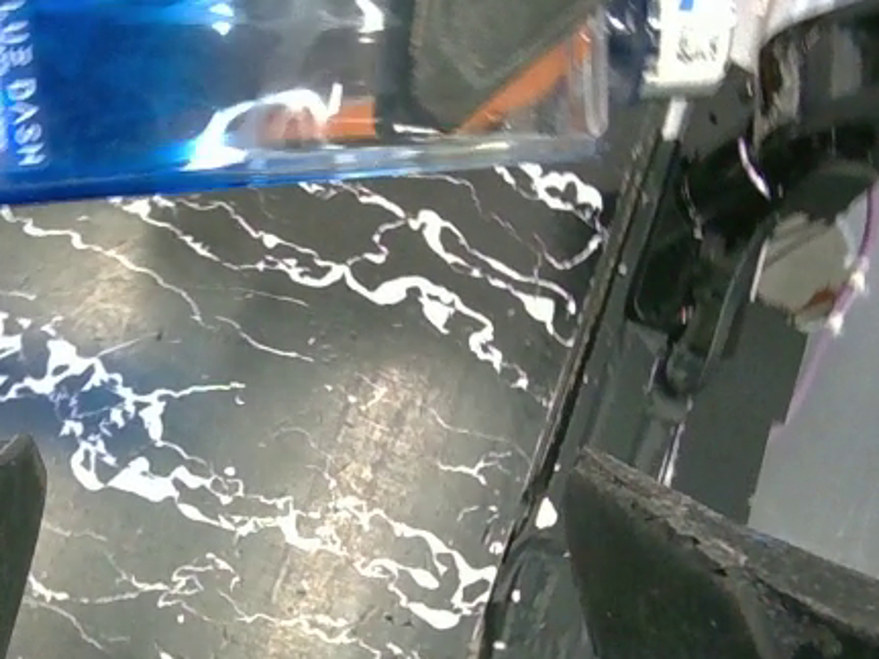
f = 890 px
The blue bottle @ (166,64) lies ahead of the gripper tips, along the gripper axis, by 10.0 centimeters.
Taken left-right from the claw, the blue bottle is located 3.1 centimeters left.
